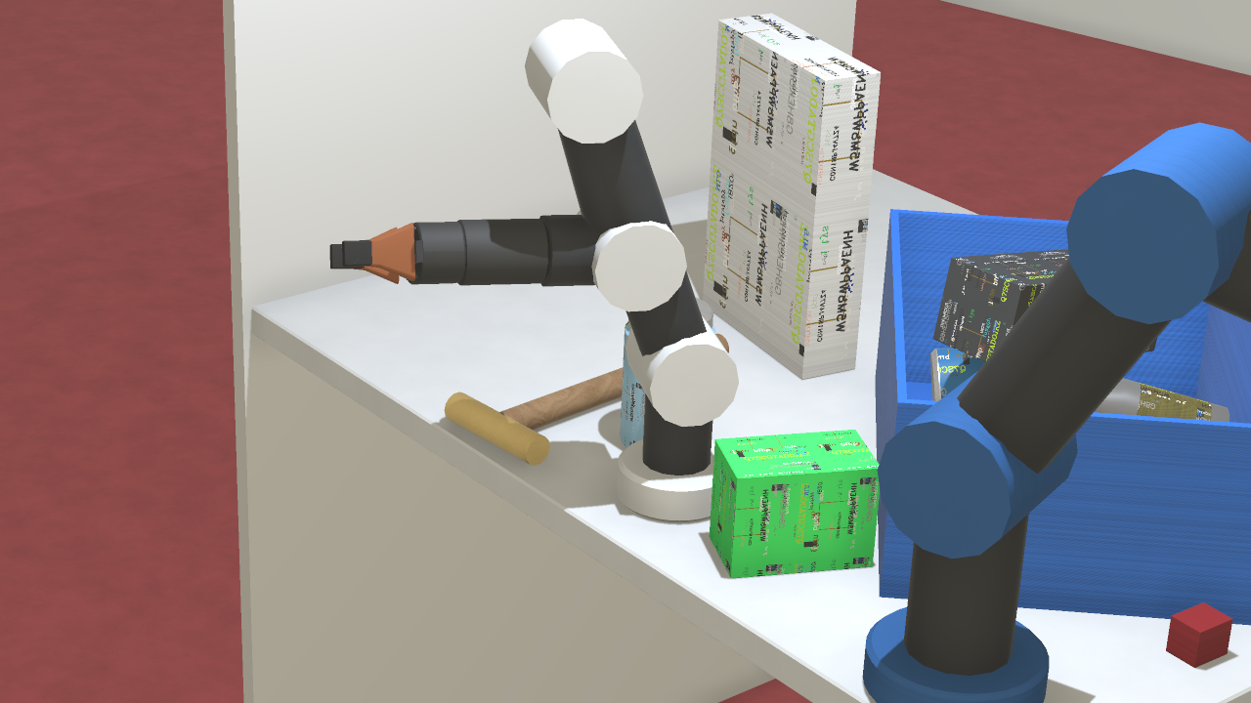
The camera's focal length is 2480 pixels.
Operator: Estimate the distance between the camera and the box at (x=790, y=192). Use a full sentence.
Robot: The scene depth at the box at (x=790, y=192) is 7 feet.
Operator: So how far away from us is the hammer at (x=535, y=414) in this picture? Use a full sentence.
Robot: The distance from the camera to the hammer at (x=535, y=414) is 7 feet.
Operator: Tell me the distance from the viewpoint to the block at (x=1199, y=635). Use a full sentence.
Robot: The block at (x=1199, y=635) appears at a camera distance of 6 feet.
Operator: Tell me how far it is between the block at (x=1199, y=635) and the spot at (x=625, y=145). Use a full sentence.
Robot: distance from the block at (x=1199, y=635) to the spot at (x=625, y=145) is roughly 2 feet
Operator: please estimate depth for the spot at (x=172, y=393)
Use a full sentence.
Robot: The estimated depth of the spot at (x=172, y=393) from the camera is 12 feet.
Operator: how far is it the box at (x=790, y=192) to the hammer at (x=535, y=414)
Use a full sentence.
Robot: Taking depth into account, the box at (x=790, y=192) and the hammer at (x=535, y=414) are 1 foot apart.
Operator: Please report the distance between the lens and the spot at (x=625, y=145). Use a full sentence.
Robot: Looking through the camera, the spot at (x=625, y=145) is about 6 feet away.
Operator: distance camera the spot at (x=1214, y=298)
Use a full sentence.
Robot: The estimated depth of the spot at (x=1214, y=298) from the camera is 5 feet.
